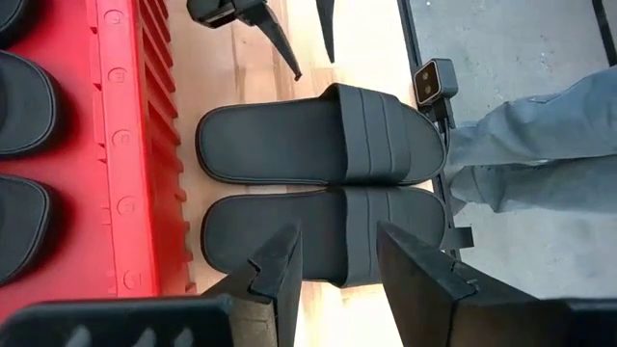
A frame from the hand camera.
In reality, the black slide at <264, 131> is 101 mm wide.
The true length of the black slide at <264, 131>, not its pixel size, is 282 mm.
